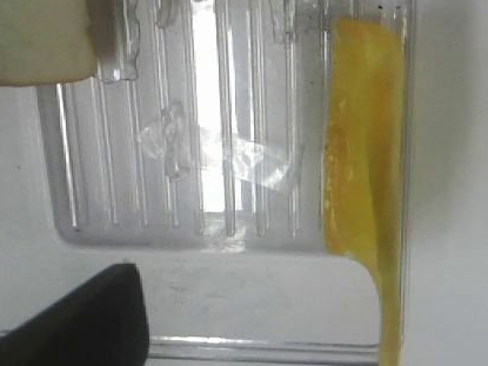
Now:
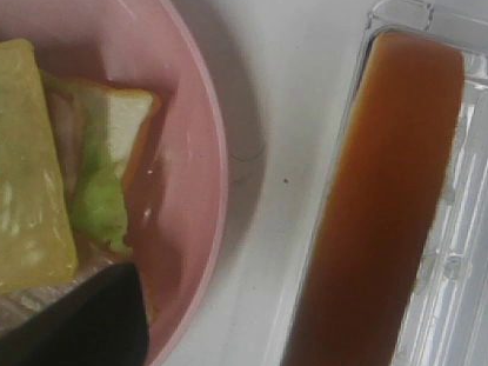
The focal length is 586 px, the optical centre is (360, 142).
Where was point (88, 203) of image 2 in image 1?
out of view
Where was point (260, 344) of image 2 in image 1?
[20, 129]
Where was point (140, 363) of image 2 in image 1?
on the gripper
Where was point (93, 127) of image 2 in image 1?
out of view
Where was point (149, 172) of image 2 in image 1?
out of view
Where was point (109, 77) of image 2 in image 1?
out of view
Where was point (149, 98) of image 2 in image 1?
out of view
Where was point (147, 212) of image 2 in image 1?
out of view
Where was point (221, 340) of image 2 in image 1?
out of view
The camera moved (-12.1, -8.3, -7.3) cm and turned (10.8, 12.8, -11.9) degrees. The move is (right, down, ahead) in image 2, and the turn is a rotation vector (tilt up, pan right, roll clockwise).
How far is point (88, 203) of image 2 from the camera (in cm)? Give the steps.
Match in image 1: out of view, so can't triangulate
Estimated depth ≈ 20.6 cm
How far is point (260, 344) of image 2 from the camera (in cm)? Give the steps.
Match in image 1: (20, 129)
Lens distortion: too large to triangulate
Estimated depth ≈ 25.1 cm
